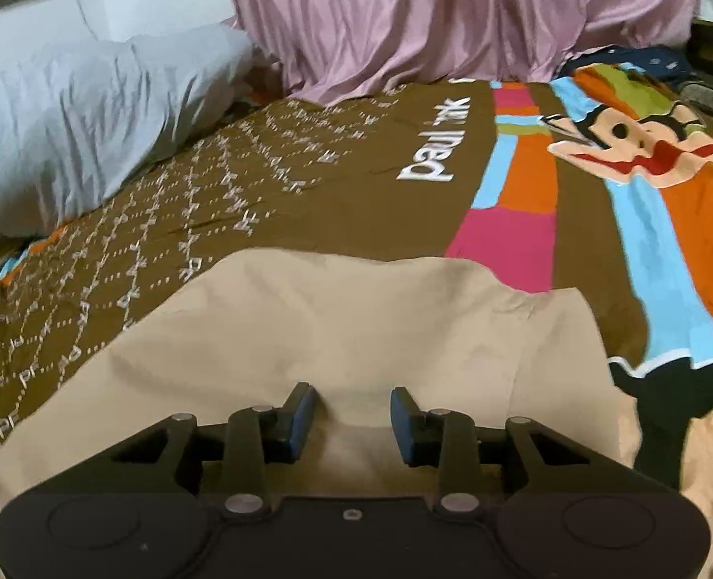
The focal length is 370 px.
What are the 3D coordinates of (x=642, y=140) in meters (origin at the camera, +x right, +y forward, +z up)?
(0.425, 0.389, 0.229)

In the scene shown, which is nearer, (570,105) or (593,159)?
(593,159)

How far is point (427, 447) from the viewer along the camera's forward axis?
8.4 cm

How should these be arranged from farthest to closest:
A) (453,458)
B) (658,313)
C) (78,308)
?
(78,308)
(658,313)
(453,458)

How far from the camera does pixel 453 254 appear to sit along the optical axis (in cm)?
28.6

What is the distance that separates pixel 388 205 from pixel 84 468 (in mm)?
369

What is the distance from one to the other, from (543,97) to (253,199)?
648 millimetres

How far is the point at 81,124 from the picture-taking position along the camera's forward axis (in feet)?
1.975

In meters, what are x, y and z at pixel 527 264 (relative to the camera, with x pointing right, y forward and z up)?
(0.129, 0.256, 0.020)

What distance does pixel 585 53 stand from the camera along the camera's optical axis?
0.785 metres

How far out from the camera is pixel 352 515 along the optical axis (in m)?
0.048

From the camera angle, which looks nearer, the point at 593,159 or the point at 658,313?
the point at 658,313

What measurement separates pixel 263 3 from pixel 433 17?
597 mm

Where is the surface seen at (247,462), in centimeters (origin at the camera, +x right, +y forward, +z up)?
(-2.1, 6.3, -3.3)

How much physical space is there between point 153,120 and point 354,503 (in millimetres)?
934

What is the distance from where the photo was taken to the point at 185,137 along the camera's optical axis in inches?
31.63

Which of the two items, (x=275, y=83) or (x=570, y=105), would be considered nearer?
(x=570, y=105)

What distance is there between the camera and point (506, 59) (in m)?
0.914

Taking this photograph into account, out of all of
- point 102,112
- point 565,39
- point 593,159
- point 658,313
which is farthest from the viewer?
point 565,39

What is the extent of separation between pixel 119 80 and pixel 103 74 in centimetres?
5.1

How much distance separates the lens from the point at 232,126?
34.93 inches

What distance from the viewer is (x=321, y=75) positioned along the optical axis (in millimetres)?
1044

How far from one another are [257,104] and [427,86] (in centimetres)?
61.8
